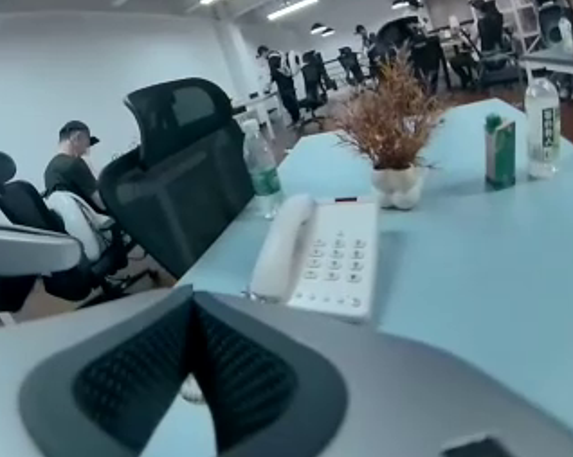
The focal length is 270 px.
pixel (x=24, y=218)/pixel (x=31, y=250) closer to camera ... pixel (x=31, y=250)
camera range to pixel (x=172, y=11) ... 10 feet
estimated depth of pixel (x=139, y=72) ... 9 feet
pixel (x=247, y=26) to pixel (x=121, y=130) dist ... 11 feet
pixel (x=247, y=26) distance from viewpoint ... 13 feet
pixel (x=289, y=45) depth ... 14 feet
